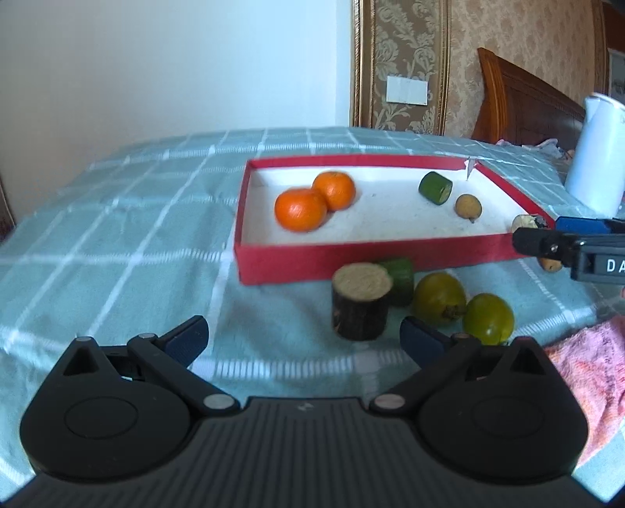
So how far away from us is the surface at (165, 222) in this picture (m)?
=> approx. 0.279 meters
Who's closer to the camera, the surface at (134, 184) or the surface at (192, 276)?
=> the surface at (192, 276)
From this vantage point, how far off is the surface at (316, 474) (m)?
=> approx. 0.040 meters
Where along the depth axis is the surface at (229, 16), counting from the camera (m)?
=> approx. 0.623 meters
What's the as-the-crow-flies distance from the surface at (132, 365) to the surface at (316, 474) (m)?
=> approx. 0.074 meters
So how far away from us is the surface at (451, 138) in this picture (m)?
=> approx. 0.637 meters
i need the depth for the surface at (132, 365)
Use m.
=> approx. 0.082 meters
